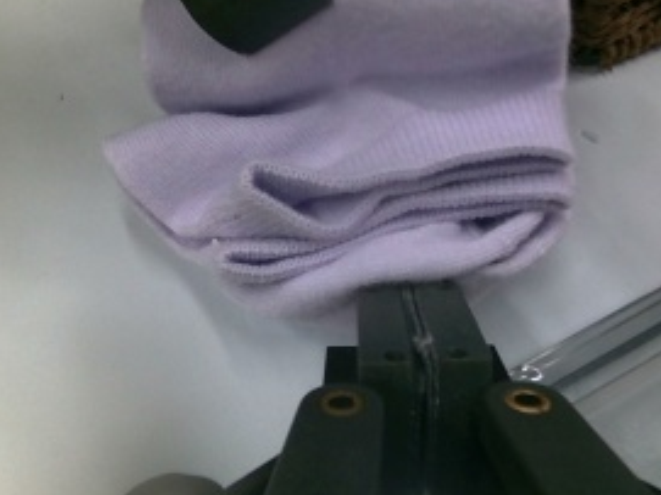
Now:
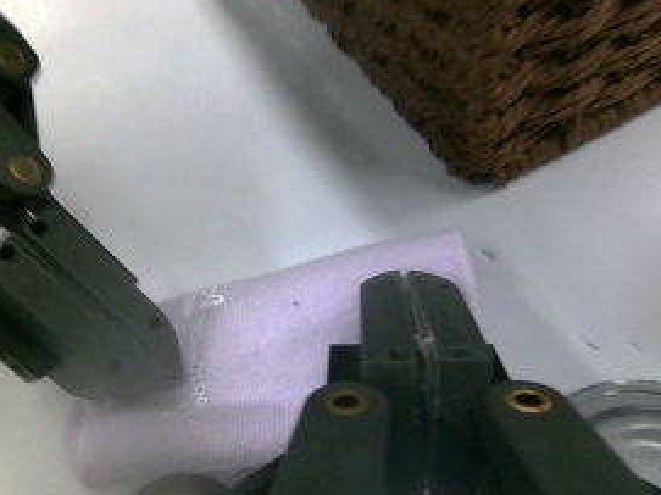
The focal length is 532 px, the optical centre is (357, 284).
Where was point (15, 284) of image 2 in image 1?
moved
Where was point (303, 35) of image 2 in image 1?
out of view
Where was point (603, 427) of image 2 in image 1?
out of view
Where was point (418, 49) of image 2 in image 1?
out of view
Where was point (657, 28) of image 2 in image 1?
out of view
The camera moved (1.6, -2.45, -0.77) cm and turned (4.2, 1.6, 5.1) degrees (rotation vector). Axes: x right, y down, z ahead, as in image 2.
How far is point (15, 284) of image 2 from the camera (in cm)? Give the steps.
Match in image 1: it moved, so can't triangulate
Depth by eye ~ 8.8 cm
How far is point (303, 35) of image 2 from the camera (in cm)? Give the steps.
Match in image 1: out of view, so can't triangulate
Depth by eye ~ 21.0 cm
